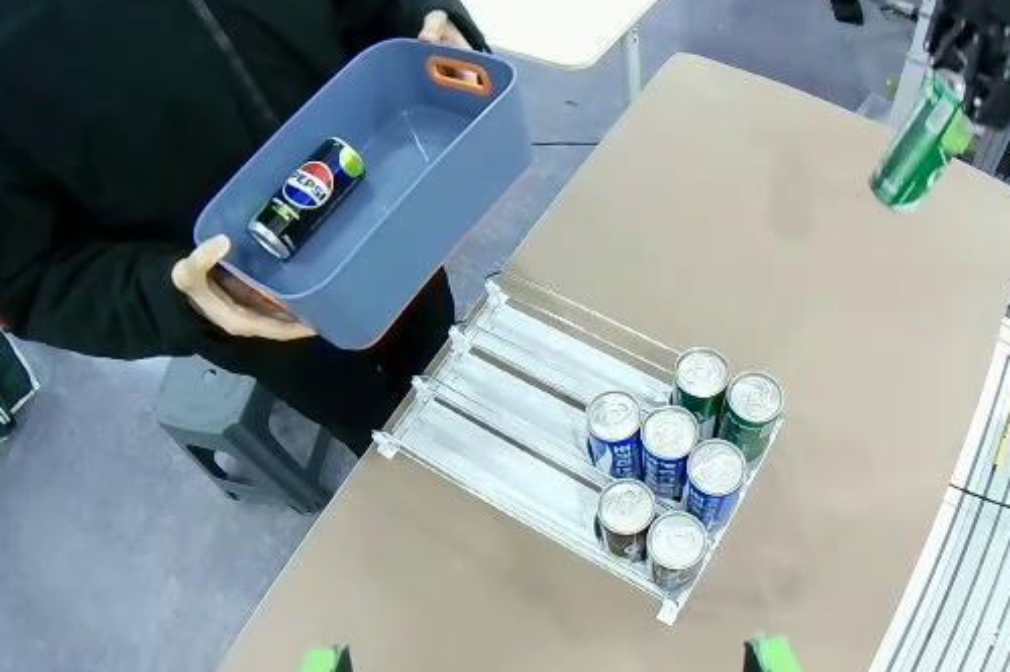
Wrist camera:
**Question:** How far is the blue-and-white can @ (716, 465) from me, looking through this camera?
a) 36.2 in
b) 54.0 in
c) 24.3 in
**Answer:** c

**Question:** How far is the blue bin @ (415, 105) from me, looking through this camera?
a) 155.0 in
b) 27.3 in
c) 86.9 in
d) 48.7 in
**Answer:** b

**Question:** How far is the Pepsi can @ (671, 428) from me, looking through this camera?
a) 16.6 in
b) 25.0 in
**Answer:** b

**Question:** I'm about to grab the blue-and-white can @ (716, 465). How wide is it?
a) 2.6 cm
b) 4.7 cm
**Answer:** b

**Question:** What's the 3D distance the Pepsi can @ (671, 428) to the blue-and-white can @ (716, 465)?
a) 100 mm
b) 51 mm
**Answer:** b

